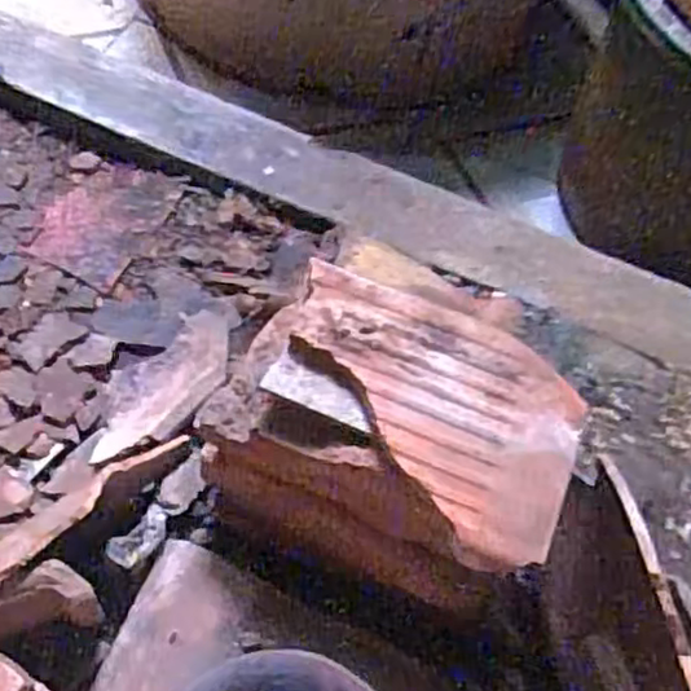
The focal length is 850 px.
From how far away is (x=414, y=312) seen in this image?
1.644ft

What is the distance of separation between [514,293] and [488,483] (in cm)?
34.6

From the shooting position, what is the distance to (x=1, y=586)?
47.7 cm

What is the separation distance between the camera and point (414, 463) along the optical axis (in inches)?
18.20

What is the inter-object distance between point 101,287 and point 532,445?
16.81 inches

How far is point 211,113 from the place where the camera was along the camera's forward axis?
828mm

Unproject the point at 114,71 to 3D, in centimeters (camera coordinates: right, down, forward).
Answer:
(-22.9, -26.8, 83.2)

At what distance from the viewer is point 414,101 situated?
1.137m

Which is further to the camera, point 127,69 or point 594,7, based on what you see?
point 594,7

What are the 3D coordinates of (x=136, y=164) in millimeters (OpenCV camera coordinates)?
(-203, -173, 812)

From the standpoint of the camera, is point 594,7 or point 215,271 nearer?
point 215,271

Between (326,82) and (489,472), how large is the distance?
77.5 centimetres

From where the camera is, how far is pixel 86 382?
2.208 feet

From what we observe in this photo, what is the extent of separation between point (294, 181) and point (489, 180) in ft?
1.188

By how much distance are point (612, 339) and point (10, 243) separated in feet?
1.768

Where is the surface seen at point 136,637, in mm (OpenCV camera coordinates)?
(-141, 197, 547)

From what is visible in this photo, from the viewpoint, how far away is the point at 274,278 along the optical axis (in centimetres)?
75.9

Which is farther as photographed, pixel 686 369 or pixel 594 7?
pixel 594 7

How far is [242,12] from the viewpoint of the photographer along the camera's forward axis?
1066mm

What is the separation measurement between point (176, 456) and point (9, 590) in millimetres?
180

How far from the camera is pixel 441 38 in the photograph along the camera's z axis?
3.526ft
